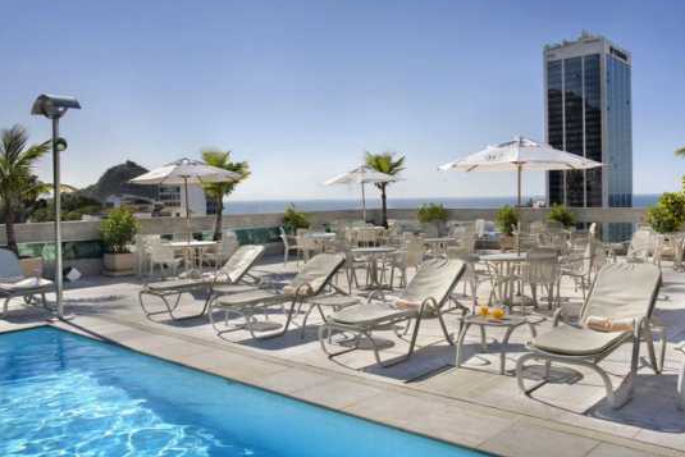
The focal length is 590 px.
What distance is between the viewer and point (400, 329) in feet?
22.9

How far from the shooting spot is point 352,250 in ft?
33.1

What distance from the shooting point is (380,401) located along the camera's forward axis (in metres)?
4.54

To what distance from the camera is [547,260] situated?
286 inches

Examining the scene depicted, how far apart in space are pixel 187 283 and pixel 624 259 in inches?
320

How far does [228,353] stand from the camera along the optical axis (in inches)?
243

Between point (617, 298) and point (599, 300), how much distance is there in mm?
152

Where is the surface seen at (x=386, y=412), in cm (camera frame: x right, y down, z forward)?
(32, 133, 429)

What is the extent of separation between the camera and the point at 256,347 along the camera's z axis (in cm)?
645

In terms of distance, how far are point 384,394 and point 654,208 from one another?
33.8 ft

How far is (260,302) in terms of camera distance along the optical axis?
22.8 feet

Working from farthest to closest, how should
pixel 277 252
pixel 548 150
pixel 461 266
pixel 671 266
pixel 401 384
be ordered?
pixel 277 252
pixel 671 266
pixel 548 150
pixel 461 266
pixel 401 384

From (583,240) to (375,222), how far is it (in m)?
8.42

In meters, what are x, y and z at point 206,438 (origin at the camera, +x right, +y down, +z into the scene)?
(-0.99, 1.54, 4.43)

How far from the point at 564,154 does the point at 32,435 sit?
754 cm

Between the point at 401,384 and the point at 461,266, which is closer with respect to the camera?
the point at 401,384

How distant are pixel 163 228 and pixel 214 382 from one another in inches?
383

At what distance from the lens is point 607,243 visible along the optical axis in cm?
1279

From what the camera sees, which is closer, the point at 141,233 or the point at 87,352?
the point at 87,352

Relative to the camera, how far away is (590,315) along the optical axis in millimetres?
5206

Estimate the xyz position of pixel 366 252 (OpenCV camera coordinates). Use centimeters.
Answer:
(41, 40, 966)

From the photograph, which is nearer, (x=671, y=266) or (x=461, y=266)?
(x=461, y=266)

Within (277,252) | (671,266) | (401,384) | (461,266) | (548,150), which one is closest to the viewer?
(401,384)
